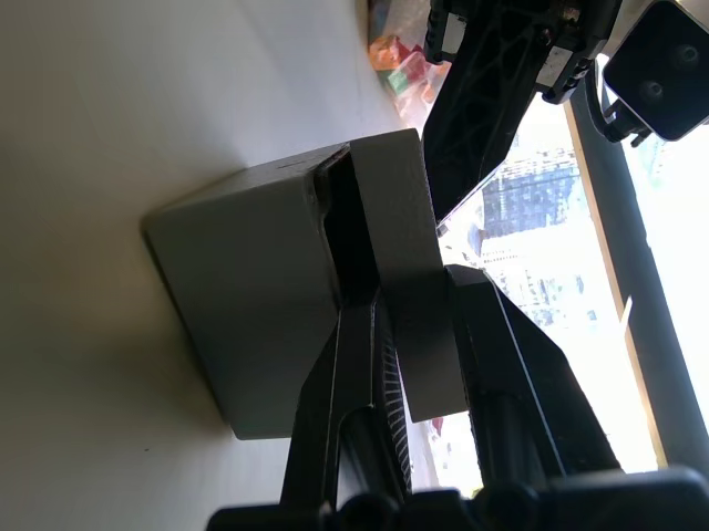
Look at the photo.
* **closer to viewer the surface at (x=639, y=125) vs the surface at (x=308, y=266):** the surface at (x=308, y=266)
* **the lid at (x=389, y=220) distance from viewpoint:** 3.8 inches
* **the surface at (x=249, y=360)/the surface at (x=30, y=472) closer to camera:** the surface at (x=30, y=472)
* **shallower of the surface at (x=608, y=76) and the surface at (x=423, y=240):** the surface at (x=423, y=240)
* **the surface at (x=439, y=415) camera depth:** 4.2 inches
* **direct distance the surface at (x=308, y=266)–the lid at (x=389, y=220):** 0.8 inches
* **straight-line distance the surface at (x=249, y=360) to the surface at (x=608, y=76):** 6.6 inches
